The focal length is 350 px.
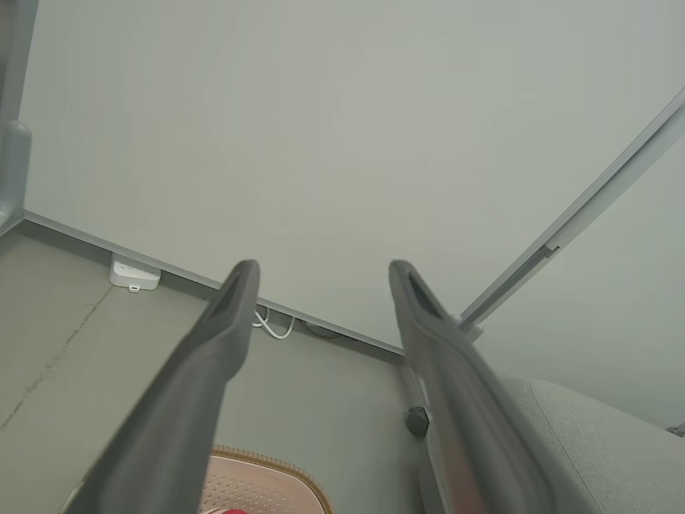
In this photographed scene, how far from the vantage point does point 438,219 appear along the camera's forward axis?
2.343ft

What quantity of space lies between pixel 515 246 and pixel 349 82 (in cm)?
50.2

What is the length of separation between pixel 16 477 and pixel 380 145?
0.71 m

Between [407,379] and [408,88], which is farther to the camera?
[407,379]

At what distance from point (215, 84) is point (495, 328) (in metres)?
0.85

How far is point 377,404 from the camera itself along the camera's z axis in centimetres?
84.8

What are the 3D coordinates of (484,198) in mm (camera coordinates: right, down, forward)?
(283, -116, 694)

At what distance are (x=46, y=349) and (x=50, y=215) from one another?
25.7 centimetres

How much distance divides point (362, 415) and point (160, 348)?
0.46 m

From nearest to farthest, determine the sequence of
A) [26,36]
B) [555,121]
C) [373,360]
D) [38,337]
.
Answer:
[26,36] < [38,337] < [555,121] < [373,360]

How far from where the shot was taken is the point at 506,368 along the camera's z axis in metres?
1.02

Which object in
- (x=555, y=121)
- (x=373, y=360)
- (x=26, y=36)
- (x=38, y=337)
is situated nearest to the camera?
(x=26, y=36)

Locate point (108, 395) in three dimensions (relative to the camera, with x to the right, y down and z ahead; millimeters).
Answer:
(-376, 223, 547)

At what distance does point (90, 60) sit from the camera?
50.0cm

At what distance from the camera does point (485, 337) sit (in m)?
0.93

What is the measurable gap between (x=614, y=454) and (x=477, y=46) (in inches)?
25.56

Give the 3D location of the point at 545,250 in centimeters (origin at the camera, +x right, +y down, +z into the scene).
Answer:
(46.1, -1.4, 79.1)

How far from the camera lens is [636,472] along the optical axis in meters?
0.49

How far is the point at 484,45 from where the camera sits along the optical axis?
536mm

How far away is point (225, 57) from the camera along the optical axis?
1.693 feet

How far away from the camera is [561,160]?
661mm

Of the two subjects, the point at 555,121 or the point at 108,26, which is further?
the point at 555,121
